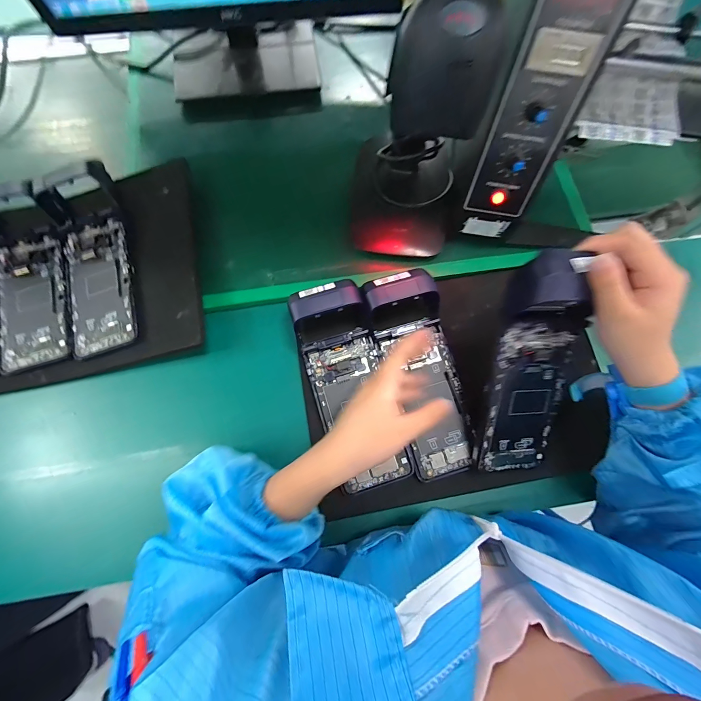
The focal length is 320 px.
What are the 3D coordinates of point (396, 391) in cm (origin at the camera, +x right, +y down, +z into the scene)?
(3.7, 3.3, 26.1)

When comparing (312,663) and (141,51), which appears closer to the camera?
(312,663)

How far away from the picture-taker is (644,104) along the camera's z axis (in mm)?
292

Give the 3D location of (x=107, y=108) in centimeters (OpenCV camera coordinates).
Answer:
(-47.5, -47.2, 62.5)

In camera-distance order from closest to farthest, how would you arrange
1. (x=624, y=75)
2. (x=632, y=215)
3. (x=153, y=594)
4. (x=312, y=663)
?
1. (x=312, y=663)
2. (x=153, y=594)
3. (x=624, y=75)
4. (x=632, y=215)

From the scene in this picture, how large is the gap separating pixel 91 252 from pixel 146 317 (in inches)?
4.45

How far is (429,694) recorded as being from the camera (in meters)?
0.146

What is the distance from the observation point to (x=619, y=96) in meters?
0.291

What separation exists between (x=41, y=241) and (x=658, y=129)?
66.7cm

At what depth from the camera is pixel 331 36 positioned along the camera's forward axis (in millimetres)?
501

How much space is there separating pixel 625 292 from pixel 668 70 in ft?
0.761

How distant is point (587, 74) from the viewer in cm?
26.1

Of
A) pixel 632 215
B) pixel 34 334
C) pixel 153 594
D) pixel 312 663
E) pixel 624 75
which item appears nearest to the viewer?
pixel 312 663

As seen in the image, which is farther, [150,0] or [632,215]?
[632,215]

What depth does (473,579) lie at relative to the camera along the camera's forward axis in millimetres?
183

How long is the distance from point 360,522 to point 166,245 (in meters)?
0.396

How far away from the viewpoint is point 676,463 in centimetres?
24.6

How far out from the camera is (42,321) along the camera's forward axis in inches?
14.48

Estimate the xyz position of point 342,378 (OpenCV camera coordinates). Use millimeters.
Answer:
(-9, 31, 358)

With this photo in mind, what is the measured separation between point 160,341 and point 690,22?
597mm

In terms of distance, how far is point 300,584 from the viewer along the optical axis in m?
0.170
